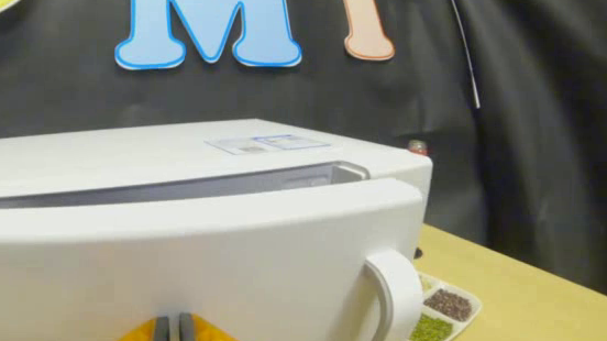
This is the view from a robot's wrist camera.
camera depth of the spot at pixel (20, 58) - 35.2 cm.
point-to-point distance the spot at pixel (438, 223)–the spot at pixel (346, 248) - 93.5 cm.
line length the spot at pixel (20, 58) to the spot at pixel (153, 118) - 23.6 cm.
